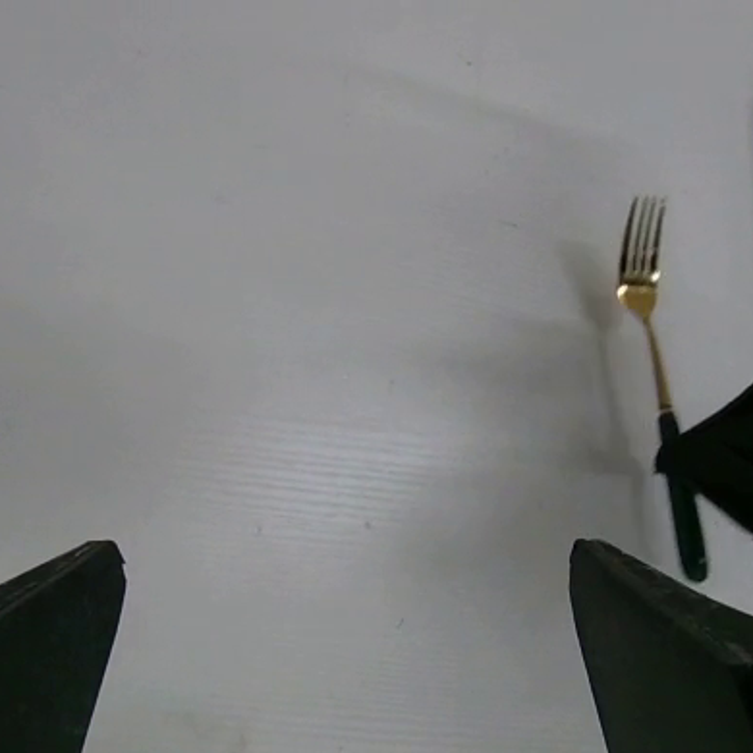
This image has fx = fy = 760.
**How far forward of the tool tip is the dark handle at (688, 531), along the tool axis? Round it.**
0.13 m

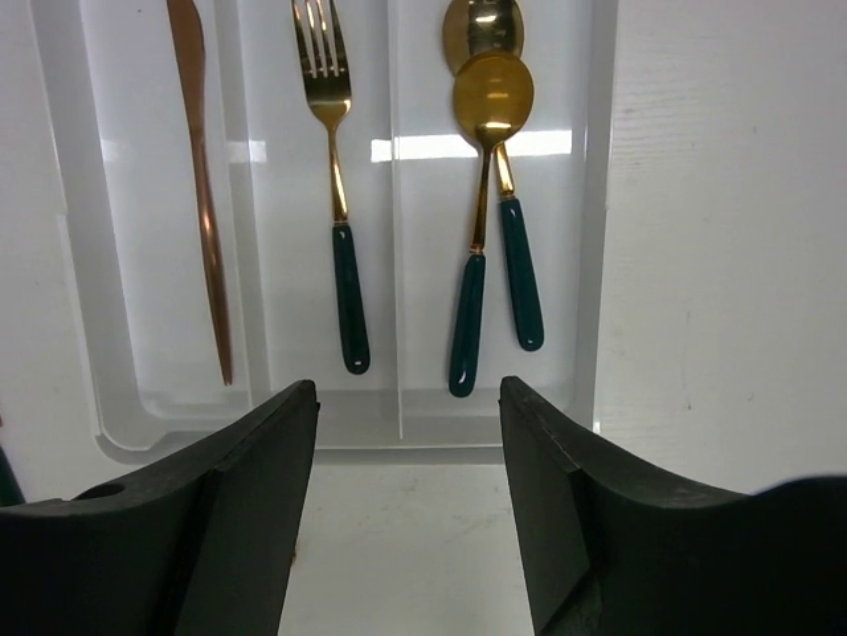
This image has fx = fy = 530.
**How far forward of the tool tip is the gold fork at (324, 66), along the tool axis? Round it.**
0.18 m

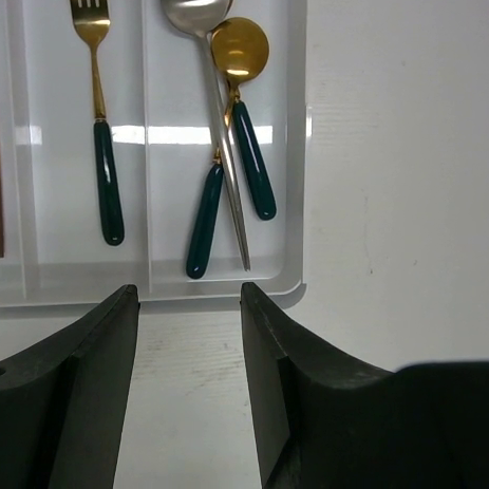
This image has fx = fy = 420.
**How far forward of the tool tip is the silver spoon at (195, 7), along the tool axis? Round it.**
0.21 m

